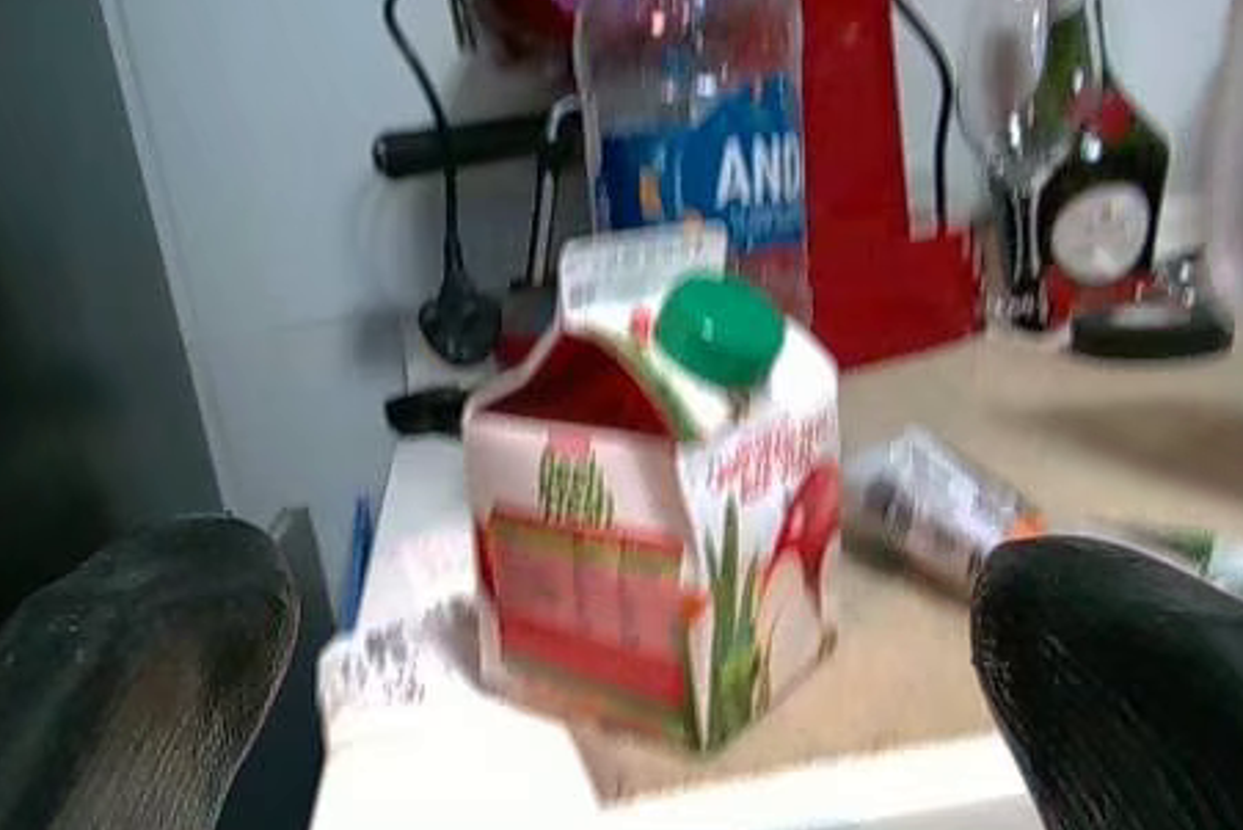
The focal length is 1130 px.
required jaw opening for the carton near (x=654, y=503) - 8.5 cm
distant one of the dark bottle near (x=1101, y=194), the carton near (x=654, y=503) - the dark bottle
